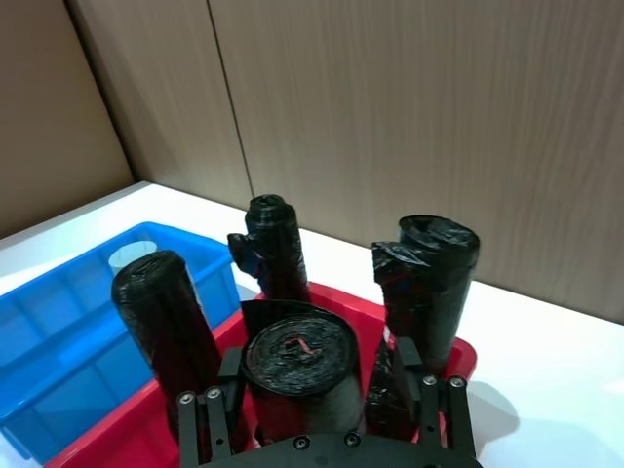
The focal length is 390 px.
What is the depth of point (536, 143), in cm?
31.8
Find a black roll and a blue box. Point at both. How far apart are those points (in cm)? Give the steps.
Black roll: pixel (269, 253), depth ≈ 27.3 cm
Blue box: pixel (72, 363), depth ≈ 29.2 cm
Gap across the image ≈ 17.5 cm
Depth gap = 29.2 − 27.3 = 1.9 cm
Straight-line distance = √(gap across the image² + depth gap²) = √(17.5² + 1.9²) = 17.6 cm
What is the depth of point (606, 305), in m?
0.346
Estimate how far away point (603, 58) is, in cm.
26.6
